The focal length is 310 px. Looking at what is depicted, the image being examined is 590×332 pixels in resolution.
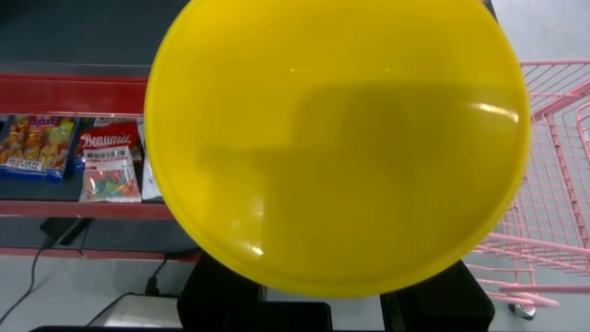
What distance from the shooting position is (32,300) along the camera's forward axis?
1.035 metres

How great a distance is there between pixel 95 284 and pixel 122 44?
1.062 meters

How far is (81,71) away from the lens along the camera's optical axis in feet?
0.875

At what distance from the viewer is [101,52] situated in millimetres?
275

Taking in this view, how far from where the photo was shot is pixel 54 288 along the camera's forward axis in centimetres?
104.7

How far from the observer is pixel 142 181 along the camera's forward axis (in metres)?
0.661

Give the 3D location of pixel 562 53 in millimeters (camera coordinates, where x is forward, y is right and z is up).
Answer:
(1456, 1229, 516)

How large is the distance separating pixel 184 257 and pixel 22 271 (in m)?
0.566

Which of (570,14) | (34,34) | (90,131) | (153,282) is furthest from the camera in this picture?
(570,14)

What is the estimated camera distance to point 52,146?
2.177ft

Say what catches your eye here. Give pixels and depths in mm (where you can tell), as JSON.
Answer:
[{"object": "red shelf rail", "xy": [64, 91], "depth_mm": 273}, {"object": "pink wire cart", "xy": [559, 186]}]

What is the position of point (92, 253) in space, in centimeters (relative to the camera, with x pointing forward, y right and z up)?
(104.4, -68.2, -29.4)

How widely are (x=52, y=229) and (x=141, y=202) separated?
0.556 m

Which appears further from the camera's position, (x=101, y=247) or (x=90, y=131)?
(x=101, y=247)

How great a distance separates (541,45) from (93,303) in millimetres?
2141

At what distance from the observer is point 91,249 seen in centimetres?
102.7

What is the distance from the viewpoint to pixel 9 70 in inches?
10.50

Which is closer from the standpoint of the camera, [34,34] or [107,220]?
[34,34]
